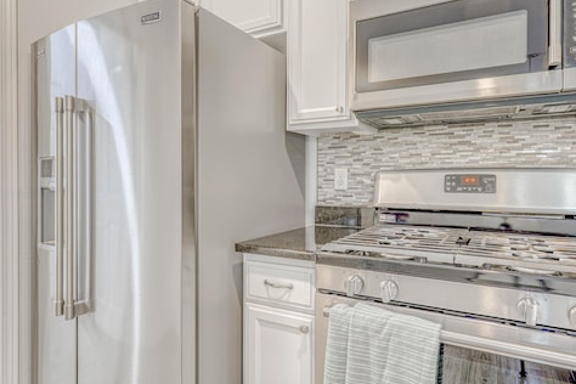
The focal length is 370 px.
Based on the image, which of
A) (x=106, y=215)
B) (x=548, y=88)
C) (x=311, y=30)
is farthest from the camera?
(x=311, y=30)

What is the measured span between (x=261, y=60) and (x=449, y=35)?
77 cm

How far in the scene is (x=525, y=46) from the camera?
1231mm

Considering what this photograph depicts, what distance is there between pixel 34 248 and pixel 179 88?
3.86 ft

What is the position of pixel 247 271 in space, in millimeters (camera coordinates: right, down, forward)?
(-161, 320, 1470)

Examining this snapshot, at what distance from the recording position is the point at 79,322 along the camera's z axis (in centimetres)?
151

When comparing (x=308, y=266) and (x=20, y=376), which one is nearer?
(x=308, y=266)

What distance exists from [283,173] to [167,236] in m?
0.72

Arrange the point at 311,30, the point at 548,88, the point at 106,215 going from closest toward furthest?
the point at 548,88 → the point at 106,215 → the point at 311,30

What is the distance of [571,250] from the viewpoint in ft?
3.74

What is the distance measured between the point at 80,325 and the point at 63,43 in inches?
46.0

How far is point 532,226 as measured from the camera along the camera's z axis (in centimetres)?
144

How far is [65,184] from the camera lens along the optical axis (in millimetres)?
1489

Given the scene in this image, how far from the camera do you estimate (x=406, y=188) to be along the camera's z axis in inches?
67.7

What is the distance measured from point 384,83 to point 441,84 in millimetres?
225

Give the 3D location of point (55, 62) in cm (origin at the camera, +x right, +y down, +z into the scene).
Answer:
(-100, -56, 163)

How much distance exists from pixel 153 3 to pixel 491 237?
59.5 inches

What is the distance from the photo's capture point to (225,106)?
4.69ft

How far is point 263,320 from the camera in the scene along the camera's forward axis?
4.69 ft

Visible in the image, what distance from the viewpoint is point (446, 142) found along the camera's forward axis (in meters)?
1.69

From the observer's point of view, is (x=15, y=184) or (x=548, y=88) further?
(x=15, y=184)

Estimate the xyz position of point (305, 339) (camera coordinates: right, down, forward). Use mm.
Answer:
(66, 541, 1327)

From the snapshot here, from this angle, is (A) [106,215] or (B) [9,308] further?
(B) [9,308]
